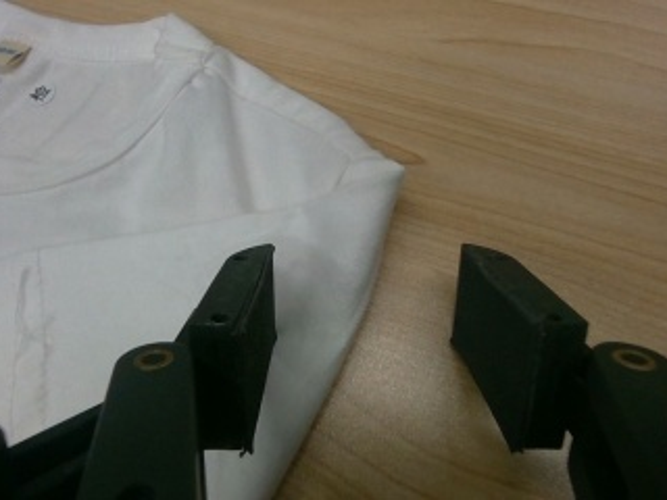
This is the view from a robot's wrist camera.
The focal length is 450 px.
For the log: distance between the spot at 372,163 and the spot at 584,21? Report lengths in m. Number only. 0.089
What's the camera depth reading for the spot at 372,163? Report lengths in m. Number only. 0.122
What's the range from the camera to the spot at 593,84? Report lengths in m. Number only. 0.135
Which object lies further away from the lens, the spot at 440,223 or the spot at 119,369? spot at 440,223
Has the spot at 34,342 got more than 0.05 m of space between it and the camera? Yes.
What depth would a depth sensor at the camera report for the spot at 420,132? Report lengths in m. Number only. 0.133
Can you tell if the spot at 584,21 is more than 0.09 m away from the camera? Yes.
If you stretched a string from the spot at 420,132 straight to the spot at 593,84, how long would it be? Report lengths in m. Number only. 0.054
